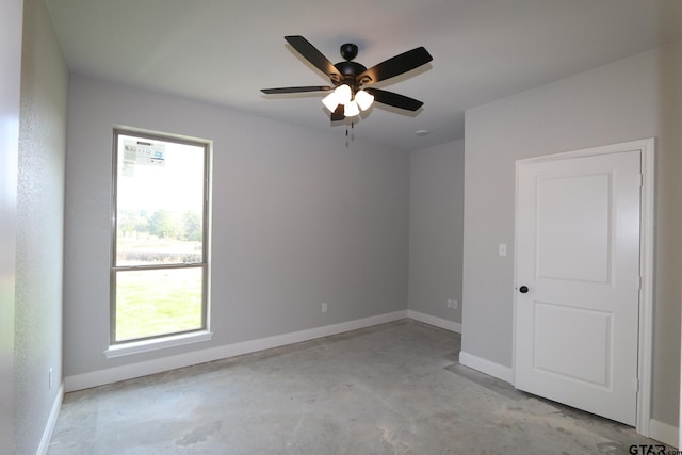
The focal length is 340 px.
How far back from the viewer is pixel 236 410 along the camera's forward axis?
2.67m

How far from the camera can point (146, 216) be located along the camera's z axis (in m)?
3.41

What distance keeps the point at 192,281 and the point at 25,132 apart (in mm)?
2239

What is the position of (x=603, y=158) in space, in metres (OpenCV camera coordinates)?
(2.07, -0.55, 2.67)

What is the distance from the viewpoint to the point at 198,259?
3.73m

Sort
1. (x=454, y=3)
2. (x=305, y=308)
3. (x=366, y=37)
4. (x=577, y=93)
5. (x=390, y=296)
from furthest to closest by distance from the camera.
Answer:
(x=390, y=296) → (x=305, y=308) → (x=577, y=93) → (x=366, y=37) → (x=454, y=3)

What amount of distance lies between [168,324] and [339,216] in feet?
8.03

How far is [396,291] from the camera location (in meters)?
5.43

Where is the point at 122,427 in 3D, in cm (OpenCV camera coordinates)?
(-156, 143, 242)

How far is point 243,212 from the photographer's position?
390 cm

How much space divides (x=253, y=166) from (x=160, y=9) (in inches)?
78.9

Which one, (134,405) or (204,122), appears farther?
(204,122)

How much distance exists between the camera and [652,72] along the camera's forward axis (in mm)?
2441

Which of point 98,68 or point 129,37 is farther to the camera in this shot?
point 98,68

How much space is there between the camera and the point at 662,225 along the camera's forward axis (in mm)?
2393

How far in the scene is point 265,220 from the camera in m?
4.07

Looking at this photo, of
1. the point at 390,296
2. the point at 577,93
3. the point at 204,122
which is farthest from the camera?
the point at 390,296

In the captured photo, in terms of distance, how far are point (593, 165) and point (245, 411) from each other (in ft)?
11.1

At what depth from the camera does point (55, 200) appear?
2.54 meters

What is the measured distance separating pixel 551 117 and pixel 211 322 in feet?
12.7

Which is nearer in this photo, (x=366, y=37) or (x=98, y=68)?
(x=366, y=37)

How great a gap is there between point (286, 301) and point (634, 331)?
3.34m

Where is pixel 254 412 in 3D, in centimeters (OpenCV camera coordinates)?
(-68, 144, 264)
